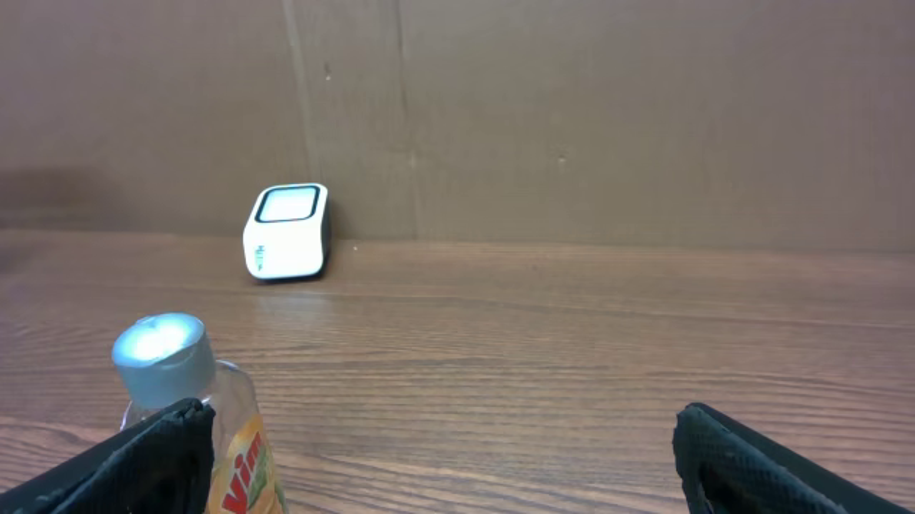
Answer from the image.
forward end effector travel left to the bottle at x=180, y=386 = 0.064 m
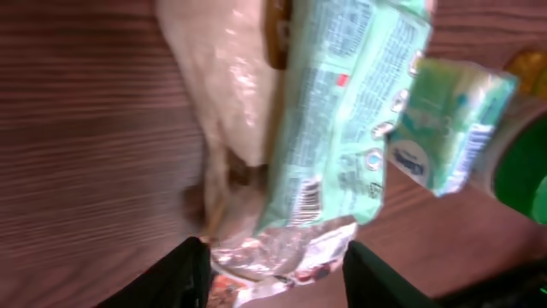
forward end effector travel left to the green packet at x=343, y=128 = 0.054 m
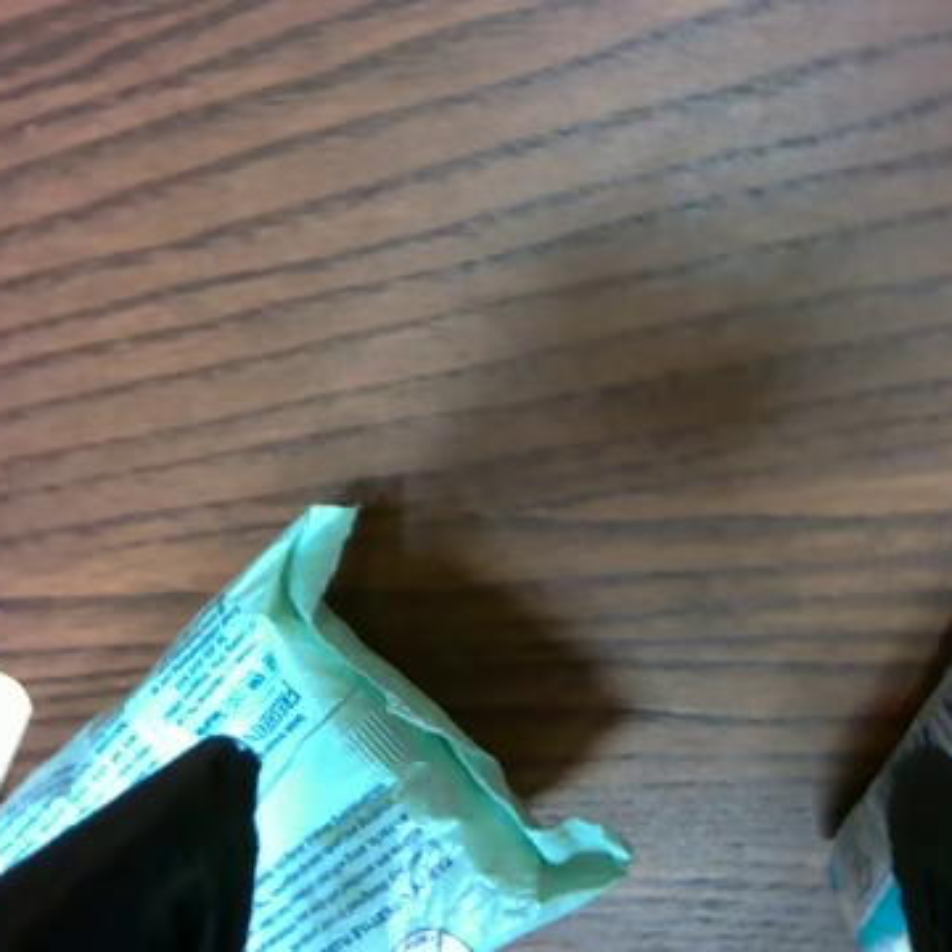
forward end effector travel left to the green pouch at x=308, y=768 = 0.023 m
